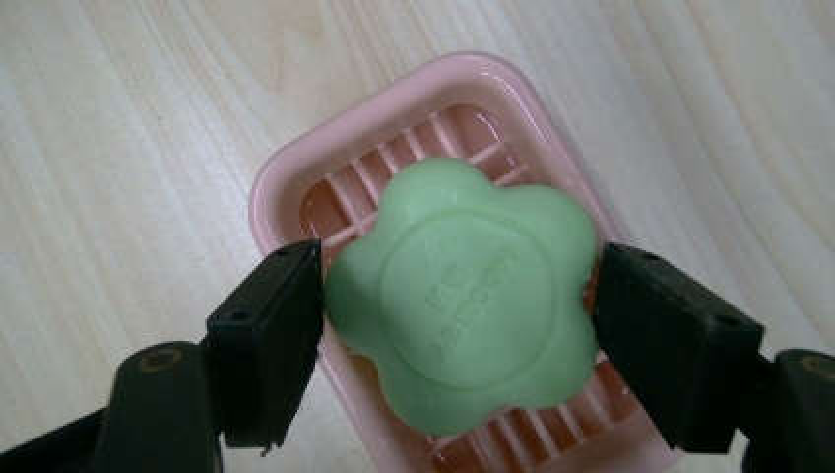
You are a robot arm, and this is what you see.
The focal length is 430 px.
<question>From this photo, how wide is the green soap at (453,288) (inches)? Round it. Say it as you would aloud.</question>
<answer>two inches</answer>
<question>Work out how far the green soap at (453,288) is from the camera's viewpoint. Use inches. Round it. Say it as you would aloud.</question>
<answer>four inches</answer>
